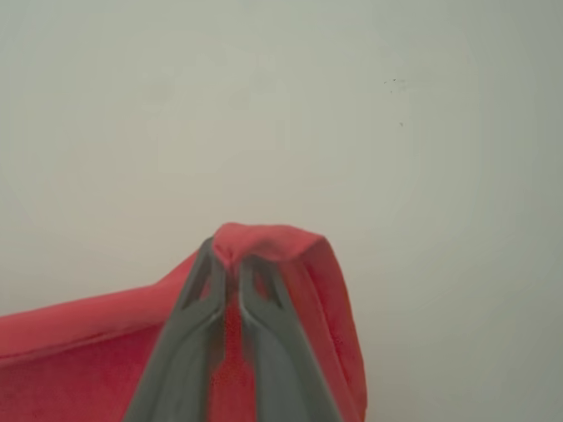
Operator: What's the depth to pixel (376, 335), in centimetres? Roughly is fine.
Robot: I'd estimate 31cm.
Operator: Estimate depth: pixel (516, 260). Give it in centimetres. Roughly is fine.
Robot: Maybe 30cm.
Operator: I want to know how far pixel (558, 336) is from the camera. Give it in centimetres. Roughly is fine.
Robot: Close to 30cm.
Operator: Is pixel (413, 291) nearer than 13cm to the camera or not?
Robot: Nope
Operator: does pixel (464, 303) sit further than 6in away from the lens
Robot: Yep
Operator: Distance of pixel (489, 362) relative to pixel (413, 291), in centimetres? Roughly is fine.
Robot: I'd say 8cm.
